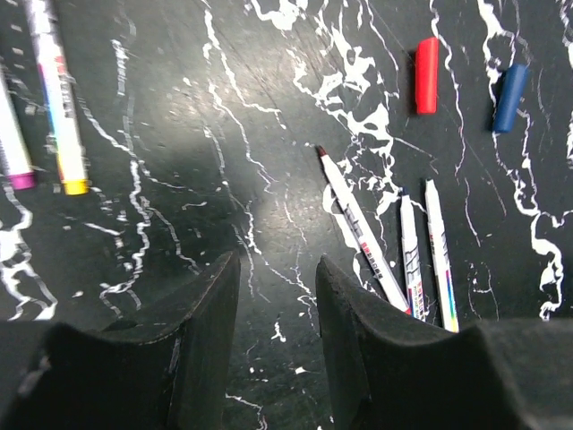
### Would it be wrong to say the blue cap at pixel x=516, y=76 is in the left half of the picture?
yes

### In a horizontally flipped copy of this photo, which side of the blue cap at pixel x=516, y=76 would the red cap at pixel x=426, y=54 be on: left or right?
right

